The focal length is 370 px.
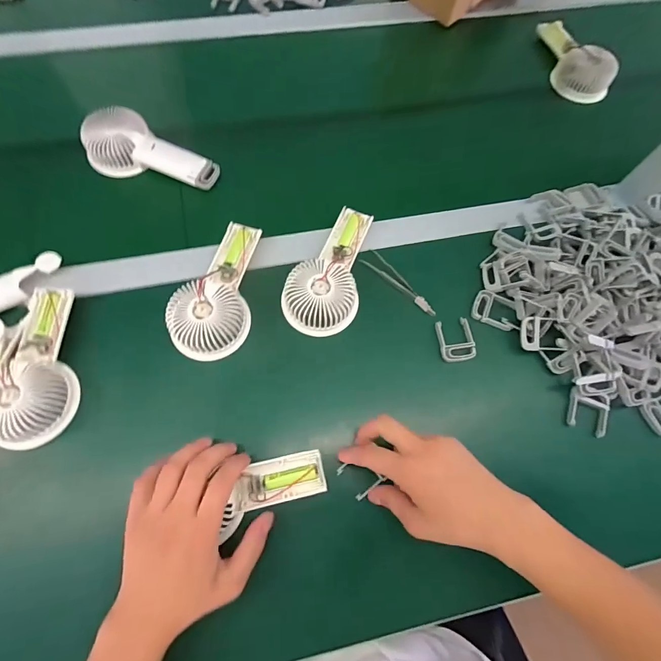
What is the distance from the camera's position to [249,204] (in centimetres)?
78.4

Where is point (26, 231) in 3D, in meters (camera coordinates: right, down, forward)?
(-0.656, -0.213, 0.804)

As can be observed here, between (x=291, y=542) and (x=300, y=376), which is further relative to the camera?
(x=300, y=376)

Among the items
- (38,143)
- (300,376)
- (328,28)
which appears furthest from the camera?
(38,143)

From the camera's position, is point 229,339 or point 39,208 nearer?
point 229,339

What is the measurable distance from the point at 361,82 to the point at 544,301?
566mm

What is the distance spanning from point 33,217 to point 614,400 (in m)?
1.084

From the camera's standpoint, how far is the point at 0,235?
2.556 feet

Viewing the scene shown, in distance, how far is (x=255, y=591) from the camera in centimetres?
39.1

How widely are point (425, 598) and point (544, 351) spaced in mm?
294

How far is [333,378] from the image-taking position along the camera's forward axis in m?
0.567

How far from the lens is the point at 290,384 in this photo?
1.864 feet

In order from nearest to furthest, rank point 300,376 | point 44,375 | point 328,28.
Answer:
point 44,375, point 300,376, point 328,28

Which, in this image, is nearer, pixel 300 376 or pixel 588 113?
pixel 300 376

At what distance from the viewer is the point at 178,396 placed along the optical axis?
50.3cm

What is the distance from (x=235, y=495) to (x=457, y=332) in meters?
0.305

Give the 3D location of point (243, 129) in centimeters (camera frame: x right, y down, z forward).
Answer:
(-16.8, -38.9, 72.3)

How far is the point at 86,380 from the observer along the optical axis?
42.1 cm

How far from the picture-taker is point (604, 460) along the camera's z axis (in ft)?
1.434

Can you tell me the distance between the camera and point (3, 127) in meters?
0.717

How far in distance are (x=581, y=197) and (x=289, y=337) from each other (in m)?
0.459

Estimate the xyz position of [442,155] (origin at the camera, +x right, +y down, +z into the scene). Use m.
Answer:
(0.207, -0.324, 0.688)

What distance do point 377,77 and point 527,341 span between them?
0.599 metres
